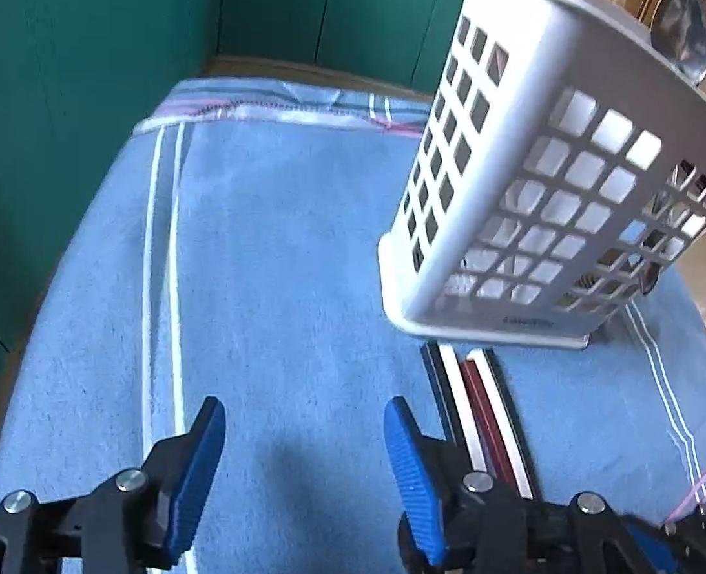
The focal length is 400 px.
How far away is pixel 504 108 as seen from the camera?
0.098 meters

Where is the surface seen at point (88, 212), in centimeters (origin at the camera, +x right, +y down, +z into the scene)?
(-14.3, -4.3, 18.0)

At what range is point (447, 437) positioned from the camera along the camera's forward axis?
15.6cm

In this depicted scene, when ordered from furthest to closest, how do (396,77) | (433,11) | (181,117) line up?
(396,77) → (433,11) → (181,117)

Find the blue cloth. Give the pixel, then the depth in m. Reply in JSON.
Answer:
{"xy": [270, 282], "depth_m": 0.181}

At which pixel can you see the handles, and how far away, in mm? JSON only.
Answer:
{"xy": [483, 412], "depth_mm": 165}

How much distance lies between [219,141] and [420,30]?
4.994 feet

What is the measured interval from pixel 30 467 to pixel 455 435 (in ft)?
0.558

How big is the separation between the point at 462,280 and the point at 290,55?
5.408ft

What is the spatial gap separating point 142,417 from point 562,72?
6.85 inches

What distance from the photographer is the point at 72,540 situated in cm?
5.2

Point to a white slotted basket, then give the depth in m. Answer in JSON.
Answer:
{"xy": [548, 203], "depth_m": 0.123}

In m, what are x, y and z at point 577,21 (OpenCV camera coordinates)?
(0.057, -0.064, 0.069)

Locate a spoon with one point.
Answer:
[680,32]

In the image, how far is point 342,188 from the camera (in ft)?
0.769

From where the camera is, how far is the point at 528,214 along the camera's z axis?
0.410 ft

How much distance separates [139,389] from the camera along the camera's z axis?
133 mm

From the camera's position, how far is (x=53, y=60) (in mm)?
439

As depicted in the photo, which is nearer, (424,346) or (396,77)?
(424,346)

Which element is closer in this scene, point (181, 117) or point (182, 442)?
point (182, 442)

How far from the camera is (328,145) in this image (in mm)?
258
